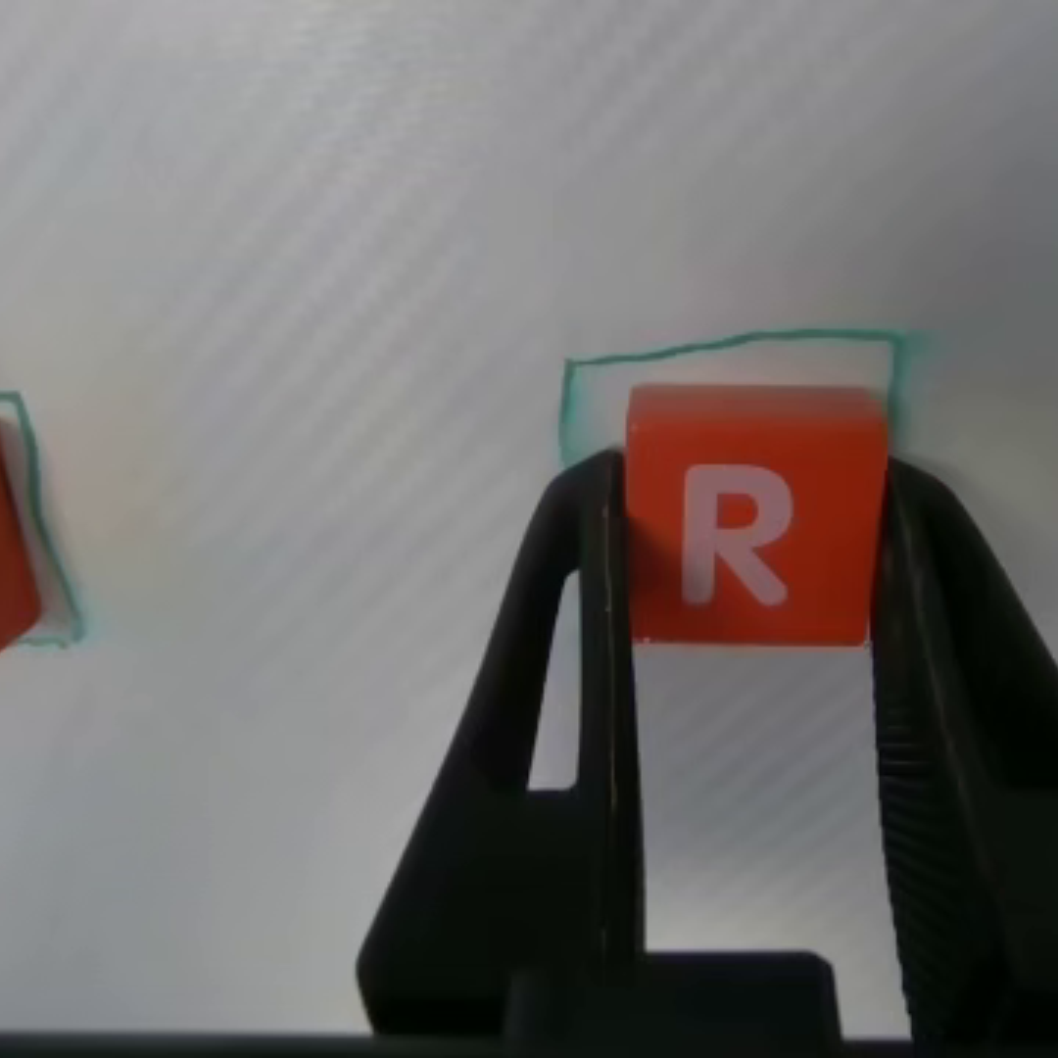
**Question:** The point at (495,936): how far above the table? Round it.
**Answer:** 0.07 meters

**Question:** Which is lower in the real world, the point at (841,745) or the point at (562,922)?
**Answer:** the point at (841,745)

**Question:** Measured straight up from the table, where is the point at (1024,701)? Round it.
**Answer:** 0.04 meters

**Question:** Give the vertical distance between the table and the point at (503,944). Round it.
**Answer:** 0.07 meters

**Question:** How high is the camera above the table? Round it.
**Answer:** 0.12 meters

